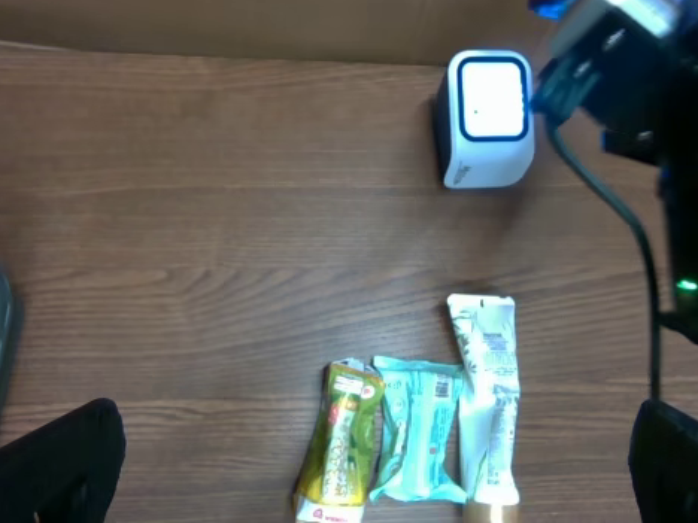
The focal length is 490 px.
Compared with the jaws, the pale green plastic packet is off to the right.
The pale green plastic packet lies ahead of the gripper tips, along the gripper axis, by 28 cm.
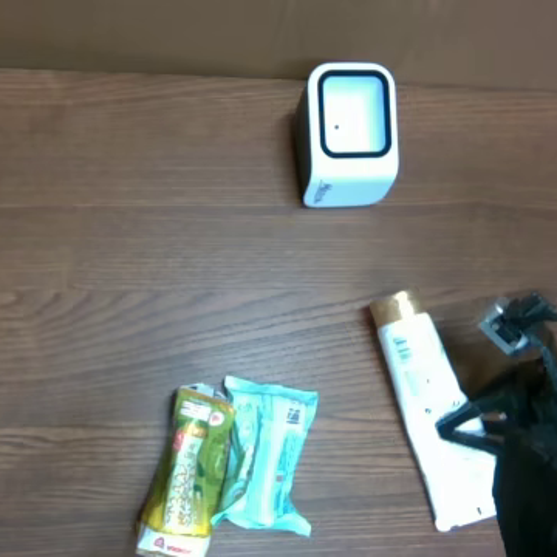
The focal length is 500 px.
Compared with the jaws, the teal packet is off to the right.
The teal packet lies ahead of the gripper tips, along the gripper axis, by 28 cm.
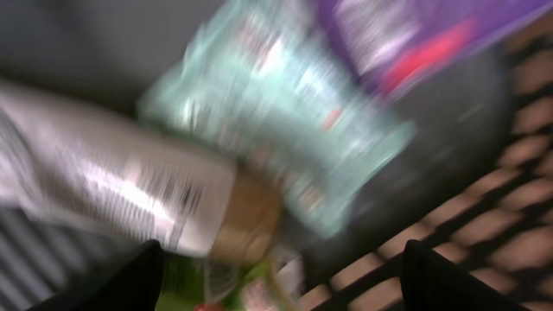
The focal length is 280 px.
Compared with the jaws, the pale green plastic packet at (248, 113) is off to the left.
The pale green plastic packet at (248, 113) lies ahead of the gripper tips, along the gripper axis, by 8 cm.
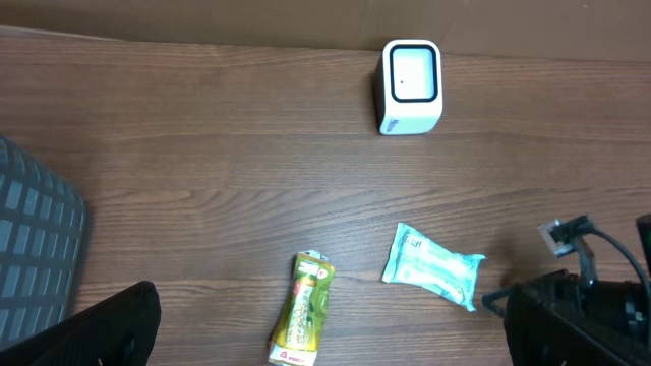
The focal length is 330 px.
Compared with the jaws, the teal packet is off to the right.
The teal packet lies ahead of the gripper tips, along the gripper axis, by 30 cm.
